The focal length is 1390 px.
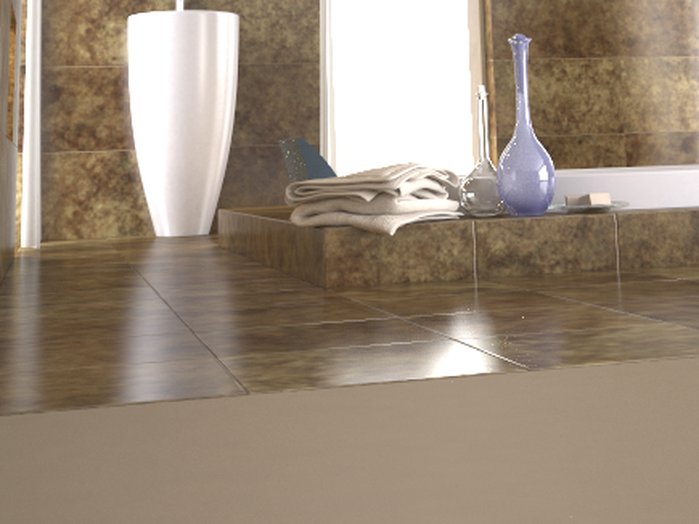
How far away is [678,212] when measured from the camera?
10.6ft

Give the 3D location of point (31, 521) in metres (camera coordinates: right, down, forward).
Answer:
(-0.23, 0.18, 1.14)

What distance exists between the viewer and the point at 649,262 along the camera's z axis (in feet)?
10.5

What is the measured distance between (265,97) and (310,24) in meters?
0.38

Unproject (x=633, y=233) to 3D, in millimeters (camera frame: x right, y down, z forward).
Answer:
(640, -57, 3198)

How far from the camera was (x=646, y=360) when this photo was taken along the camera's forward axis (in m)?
1.78

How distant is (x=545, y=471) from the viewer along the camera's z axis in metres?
1.20

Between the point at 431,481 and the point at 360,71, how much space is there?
17.0 feet

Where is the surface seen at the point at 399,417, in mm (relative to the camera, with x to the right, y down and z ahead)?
(52, 149, 1491)

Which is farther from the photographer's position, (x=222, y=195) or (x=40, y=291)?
(x=222, y=195)

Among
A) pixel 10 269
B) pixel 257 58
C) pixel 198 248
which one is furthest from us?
pixel 257 58

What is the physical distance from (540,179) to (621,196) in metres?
0.30

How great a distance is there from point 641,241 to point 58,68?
351 centimetres

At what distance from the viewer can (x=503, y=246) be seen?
314cm

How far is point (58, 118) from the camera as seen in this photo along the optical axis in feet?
19.9

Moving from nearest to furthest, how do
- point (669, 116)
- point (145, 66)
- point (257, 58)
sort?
point (145, 66), point (257, 58), point (669, 116)

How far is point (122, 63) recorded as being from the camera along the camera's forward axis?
6.10m

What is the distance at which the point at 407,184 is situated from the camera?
3.05m

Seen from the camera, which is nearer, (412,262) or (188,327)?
(188,327)

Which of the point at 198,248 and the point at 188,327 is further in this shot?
the point at 198,248

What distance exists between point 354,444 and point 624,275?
1.76 meters

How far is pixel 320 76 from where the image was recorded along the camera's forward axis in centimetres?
624

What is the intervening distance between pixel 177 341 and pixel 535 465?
1079mm
